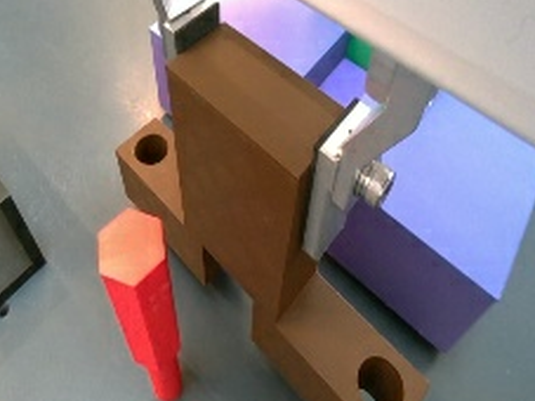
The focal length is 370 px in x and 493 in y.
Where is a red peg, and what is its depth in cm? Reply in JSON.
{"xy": [147, 303], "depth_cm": 11.8}
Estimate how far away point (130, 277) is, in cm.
11.0
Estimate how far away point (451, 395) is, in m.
0.200
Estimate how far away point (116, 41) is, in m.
0.323
